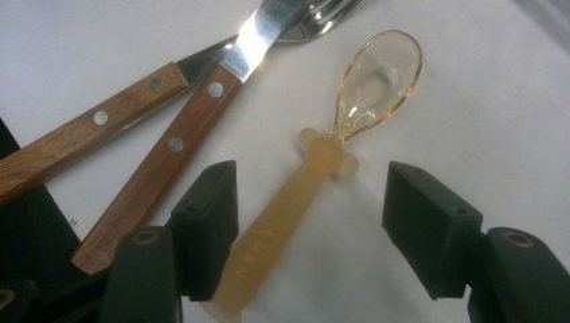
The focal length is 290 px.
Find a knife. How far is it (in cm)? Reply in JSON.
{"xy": [277, 15], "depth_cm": 12.5}
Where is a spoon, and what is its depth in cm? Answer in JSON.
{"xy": [385, 67], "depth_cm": 13.1}
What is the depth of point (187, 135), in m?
0.12
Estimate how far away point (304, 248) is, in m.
0.12
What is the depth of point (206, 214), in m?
0.07
